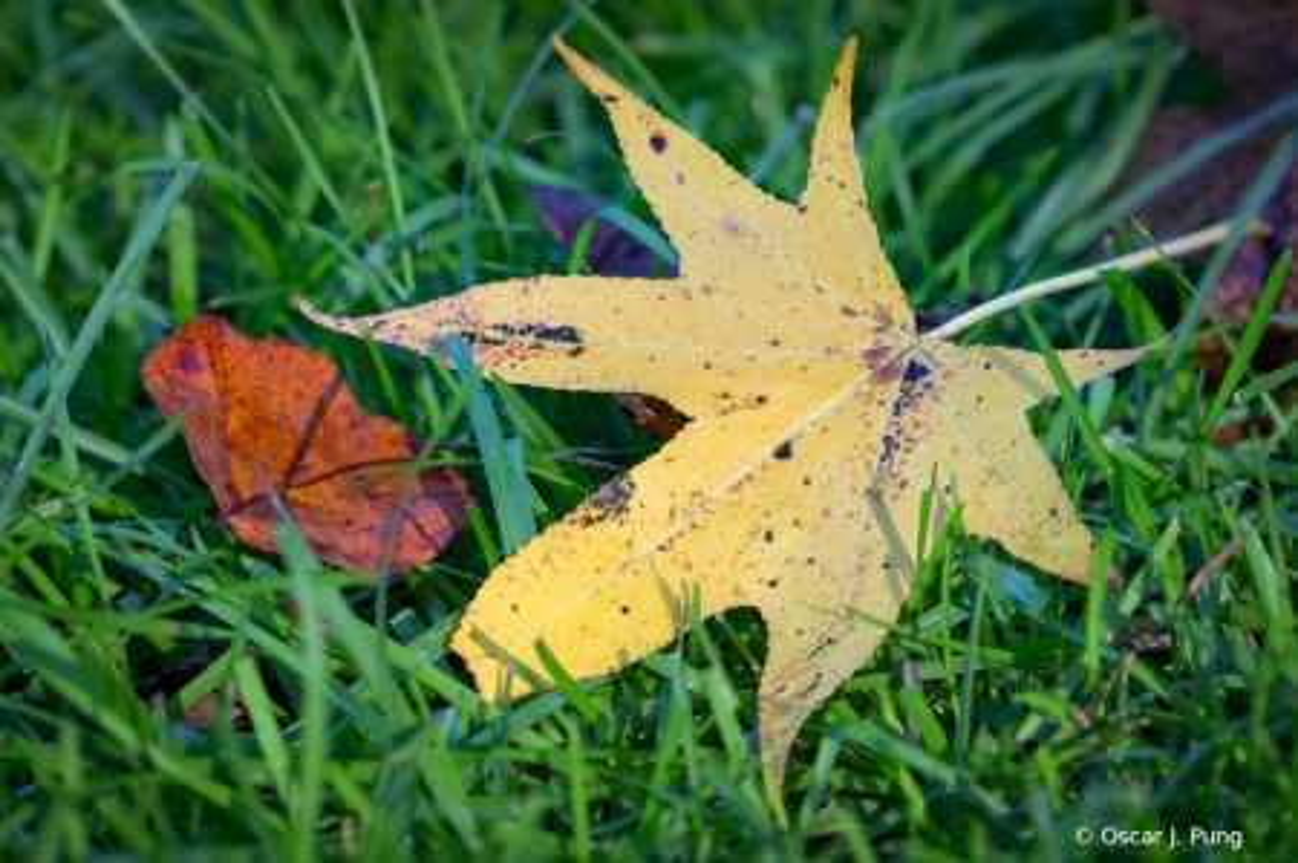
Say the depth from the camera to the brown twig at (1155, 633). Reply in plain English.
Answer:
The brown twig at (1155, 633) sits 12.9 centimeters from the camera.
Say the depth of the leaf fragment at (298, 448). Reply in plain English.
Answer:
The leaf fragment at (298, 448) sits 14.4 centimeters from the camera.
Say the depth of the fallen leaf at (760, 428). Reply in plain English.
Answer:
The fallen leaf at (760, 428) sits 13.3 centimeters from the camera.
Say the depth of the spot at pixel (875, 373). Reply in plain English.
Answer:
The spot at pixel (875, 373) sits 13.8 centimeters from the camera.
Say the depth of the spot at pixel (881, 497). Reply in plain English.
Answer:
The spot at pixel (881, 497) sits 13.3 centimeters from the camera.
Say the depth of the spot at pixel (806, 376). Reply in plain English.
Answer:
The spot at pixel (806, 376) sits 13.6 centimeters from the camera.
